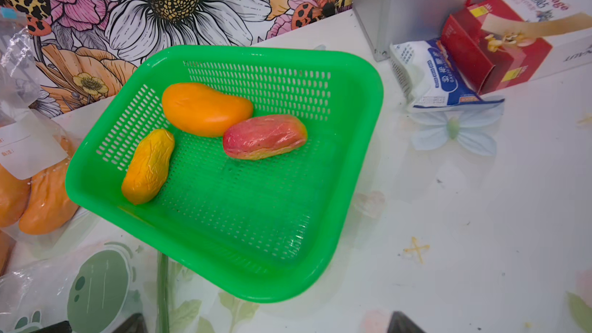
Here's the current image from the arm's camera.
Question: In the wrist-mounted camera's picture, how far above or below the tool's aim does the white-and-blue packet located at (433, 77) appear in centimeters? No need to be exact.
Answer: Up 6 centimetres

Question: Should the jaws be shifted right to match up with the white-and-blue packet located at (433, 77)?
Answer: Yes

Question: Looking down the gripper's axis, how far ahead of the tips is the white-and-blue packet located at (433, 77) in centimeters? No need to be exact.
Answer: 26 centimetres

